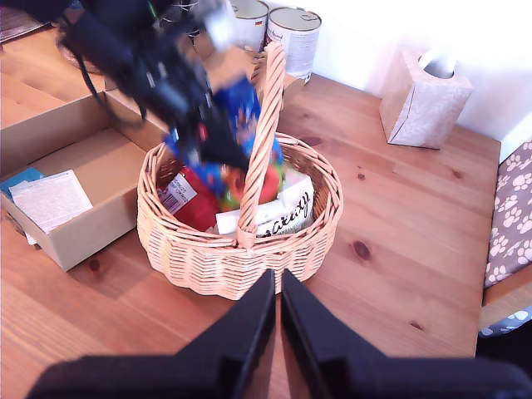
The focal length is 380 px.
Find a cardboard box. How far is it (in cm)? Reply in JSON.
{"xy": [421, 105], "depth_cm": 61.4}
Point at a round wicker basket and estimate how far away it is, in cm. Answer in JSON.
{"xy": [209, 263], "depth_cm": 35.1}
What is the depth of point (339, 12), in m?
0.710
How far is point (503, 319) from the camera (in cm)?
47.9
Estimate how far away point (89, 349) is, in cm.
37.7
